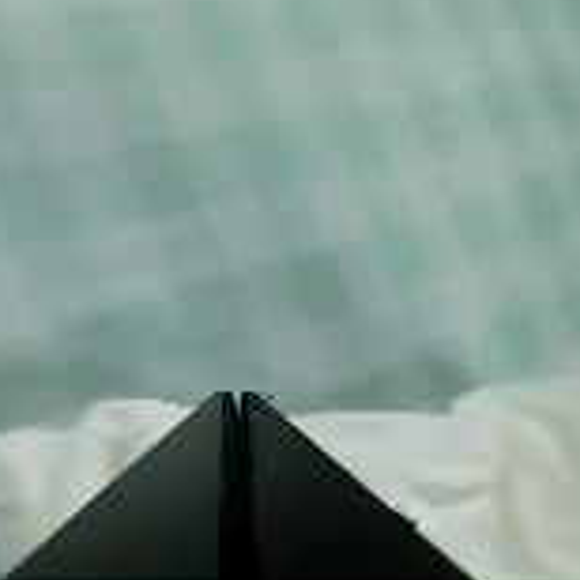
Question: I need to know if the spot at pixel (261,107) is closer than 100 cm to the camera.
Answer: yes

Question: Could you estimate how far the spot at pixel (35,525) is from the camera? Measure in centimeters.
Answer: roughly 41 cm

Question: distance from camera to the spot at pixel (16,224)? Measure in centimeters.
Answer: roughly 43 cm

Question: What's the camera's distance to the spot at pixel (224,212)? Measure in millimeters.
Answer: roughly 501 mm

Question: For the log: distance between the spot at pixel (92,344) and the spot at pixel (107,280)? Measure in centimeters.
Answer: roughly 3 cm

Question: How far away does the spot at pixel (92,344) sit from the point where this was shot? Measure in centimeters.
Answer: roughly 44 cm

